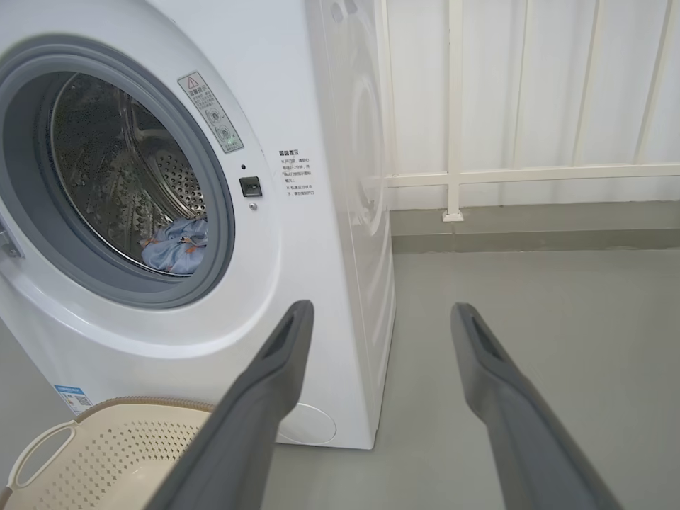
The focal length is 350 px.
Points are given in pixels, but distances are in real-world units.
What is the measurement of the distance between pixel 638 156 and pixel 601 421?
863mm

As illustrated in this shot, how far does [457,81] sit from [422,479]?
94.3cm

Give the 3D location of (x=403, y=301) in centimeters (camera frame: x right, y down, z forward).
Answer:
(17.0, 12.4, 91.2)

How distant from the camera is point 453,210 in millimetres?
1096

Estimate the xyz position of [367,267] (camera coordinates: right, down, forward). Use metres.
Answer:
(0.042, 0.018, 0.508)

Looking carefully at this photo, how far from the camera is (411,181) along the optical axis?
1.077 metres

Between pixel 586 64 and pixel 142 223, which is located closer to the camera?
pixel 142 223

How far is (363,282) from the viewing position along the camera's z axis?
47.8 centimetres

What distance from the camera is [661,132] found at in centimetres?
93.2

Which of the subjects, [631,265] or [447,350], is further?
[631,265]

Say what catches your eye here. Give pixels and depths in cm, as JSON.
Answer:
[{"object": "white railing", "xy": [598, 171], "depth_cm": 97.5}]

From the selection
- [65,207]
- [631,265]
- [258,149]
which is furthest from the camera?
[631,265]

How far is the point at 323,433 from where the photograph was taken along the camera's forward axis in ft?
1.756

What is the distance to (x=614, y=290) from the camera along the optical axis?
0.807 metres

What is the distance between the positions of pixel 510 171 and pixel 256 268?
88.7 centimetres

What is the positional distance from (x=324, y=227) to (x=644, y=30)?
3.678 feet

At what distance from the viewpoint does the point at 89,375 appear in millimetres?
592

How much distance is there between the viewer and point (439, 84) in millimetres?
978
